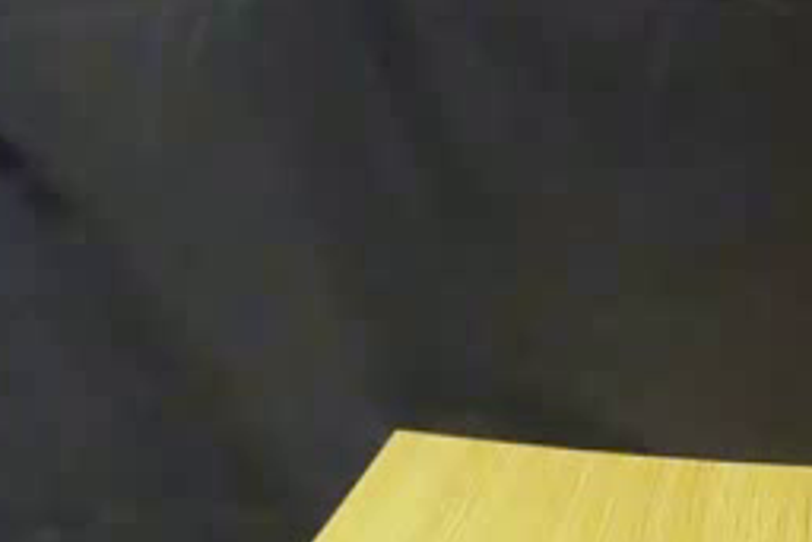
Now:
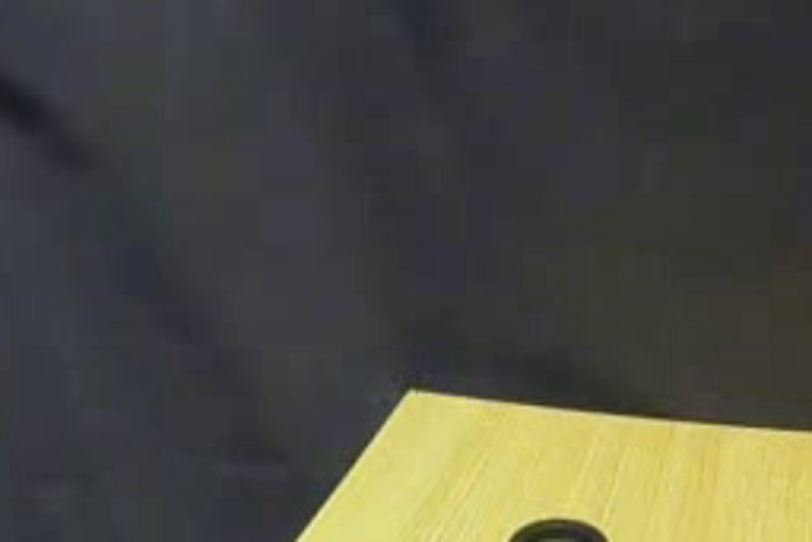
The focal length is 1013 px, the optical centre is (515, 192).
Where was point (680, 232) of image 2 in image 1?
[662, 268]
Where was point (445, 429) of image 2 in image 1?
[433, 468]
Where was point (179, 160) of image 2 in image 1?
[157, 202]
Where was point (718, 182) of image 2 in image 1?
[698, 216]
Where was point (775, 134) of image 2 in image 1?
[754, 167]
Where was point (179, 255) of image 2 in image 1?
[161, 297]
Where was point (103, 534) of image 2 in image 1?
out of view
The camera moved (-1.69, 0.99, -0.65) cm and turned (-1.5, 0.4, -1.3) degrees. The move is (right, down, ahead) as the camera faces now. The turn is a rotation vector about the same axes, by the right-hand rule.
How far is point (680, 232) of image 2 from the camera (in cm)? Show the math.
Same point in image 1: (662, 268)
Lens distortion: too large to triangulate
Depth by eye ~ 59.1 cm
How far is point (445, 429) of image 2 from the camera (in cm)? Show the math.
Same point in image 1: (433, 468)
Lens distortion: too large to triangulate
Depth by eye ~ 68.8 cm
